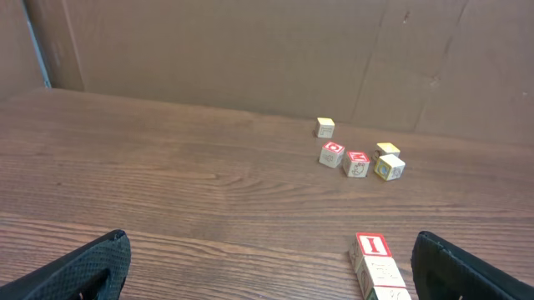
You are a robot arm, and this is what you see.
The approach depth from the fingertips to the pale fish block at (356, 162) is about 30.0 cm.
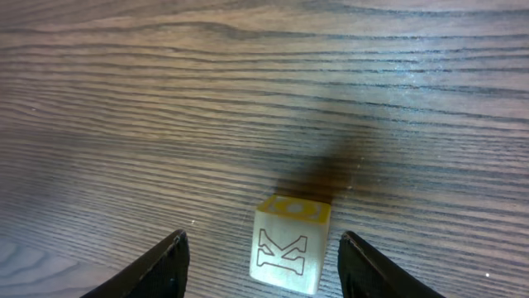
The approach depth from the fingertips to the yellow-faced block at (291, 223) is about 1.4 cm.
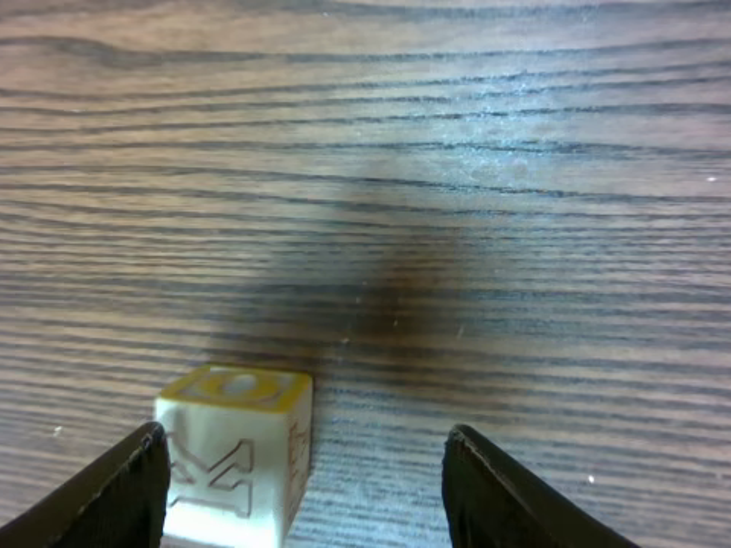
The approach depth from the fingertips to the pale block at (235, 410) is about 1.0 cm.
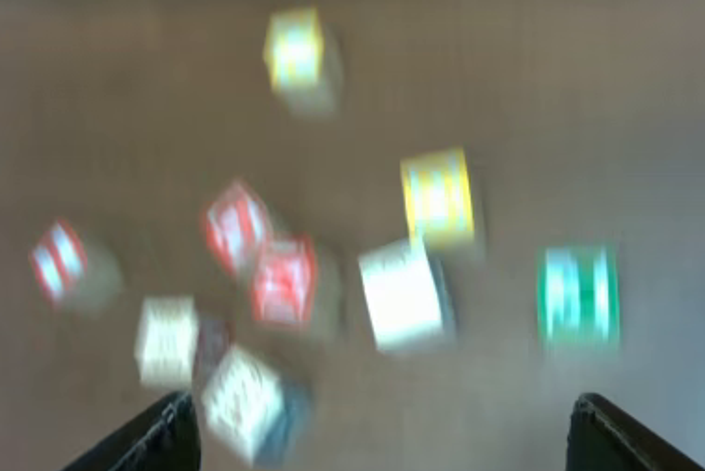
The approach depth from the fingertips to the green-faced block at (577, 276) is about 13.0 cm.
